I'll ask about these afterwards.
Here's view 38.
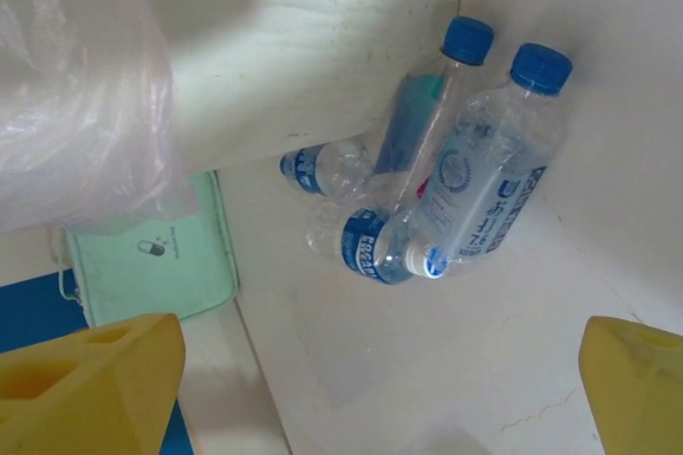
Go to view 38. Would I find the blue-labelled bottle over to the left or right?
Right.
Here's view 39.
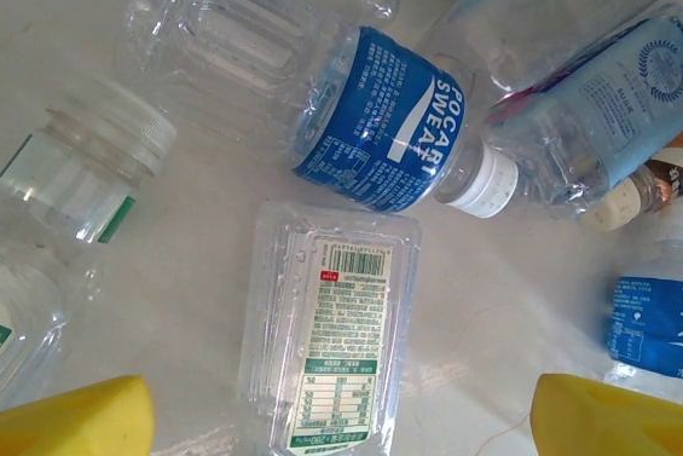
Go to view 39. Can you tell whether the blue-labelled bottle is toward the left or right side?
Right.
